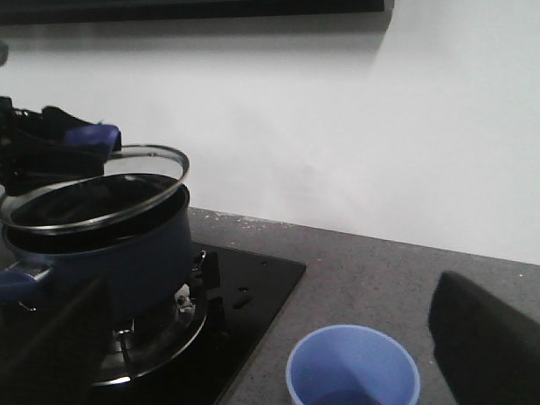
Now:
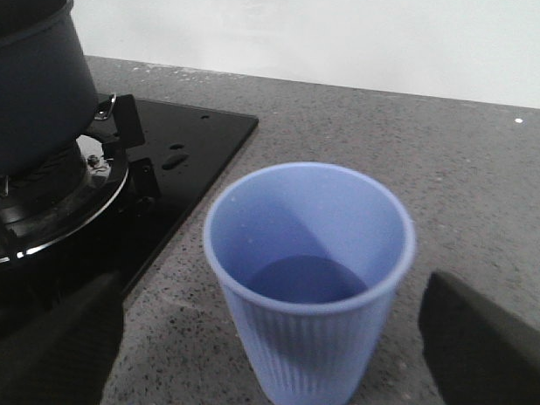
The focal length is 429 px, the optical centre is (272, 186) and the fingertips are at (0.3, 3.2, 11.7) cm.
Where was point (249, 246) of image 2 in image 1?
[310, 382]
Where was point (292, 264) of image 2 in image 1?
[339, 396]
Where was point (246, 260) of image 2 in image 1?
[308, 392]
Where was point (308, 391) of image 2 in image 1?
out of view
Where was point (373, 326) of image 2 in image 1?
out of view
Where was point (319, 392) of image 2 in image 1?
out of view
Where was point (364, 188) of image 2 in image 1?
[387, 346]
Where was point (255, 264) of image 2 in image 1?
[314, 394]
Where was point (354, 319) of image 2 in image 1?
out of view
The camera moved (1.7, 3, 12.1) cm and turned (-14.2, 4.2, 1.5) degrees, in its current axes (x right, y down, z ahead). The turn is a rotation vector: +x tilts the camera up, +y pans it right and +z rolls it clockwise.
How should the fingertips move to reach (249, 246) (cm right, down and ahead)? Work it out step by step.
Same point in image 1: (310, 382)
Lens distortion: small
Without the rotation = (310, 382) rotated by (14.2, -4.2, -1.5) degrees = (280, 263)
Disparity in x = 280 − 249 = 31 px
Pixels from centre = 280 − 272 = 8 px
Depth = (focal length × move right − pixels from centre × move ahead) / disparity = (429 × 1.7 − 8 × 12.1) / 31 = (729.3 − 96.8) / 31 = 632.5 / 31 = 20.4 cm
Right of the camera = (x − centre x) × depth / focal length = (249 − 272) × 20.4 / 429 = -1.1 cm
Down from the camera = (y − centre y) × depth / focal length = (246 − 186) × 20.4 / 429 = 2.9 cm
From the fingertips = (right, down, depth) − fingertips = (-1.1, 2.9, 20.4) − (0.3, 3.2, 11.7) = (-1.4, -0.3, 8.7) cm
Between the fingers? no
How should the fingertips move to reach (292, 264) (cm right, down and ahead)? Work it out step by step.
Same point in image 1: (339, 396)
Lens distortion: small
Without the rotation = (339, 396) rotated by (14.2, -4.2, -1.5) degrees = (306, 274)
Disparity in x = 306 − 292 = 14 px
Pixels from centre = 306 − 272 = 34 px
Depth = (focal length × move right − pixels from centre × move ahead) / disparity = (429 × 1.7 − 34 × 12.1) / 14 = (729.3 − 411.4) / 14 = 317.9 / 14 = 22.7 cm
Right of the camera = (x − centre x) × depth / focal length = (292 − 272) × 22.7 / 429 = 1.1 cm
Down from the camera = (y − centre y) × depth / focal length = (264 − 186) × 22.7 / 429 = 4.1 cm
From the fingertips = (right, down, depth) − fingertips = (1.1, 4.1, 22.7) − (0.3, 3.2, 11.7) = (0.8, 0.9, 11.0) cm
Between the fingers? no
